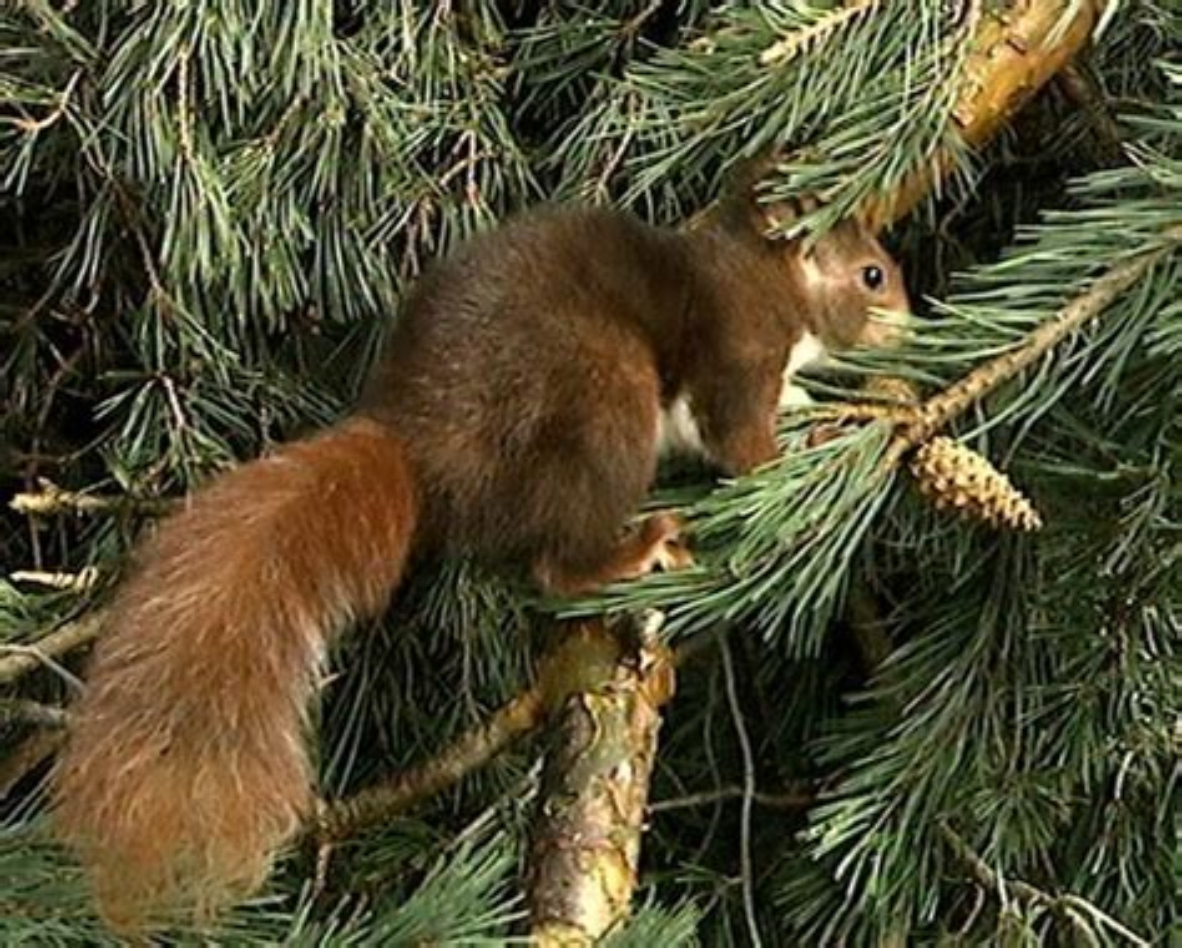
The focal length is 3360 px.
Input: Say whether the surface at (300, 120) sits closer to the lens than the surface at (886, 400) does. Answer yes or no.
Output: no
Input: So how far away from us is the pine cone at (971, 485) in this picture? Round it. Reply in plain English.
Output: 96 cm or so.
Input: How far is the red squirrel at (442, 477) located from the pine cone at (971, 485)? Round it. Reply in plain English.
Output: It's about 17 cm.
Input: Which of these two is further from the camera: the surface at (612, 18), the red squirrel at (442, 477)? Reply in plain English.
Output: I'd go with the surface at (612, 18).
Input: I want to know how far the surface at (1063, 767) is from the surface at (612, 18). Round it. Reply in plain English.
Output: Approximately 32 cm.
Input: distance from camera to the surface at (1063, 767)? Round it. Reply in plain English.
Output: Roughly 112 cm from the viewpoint.
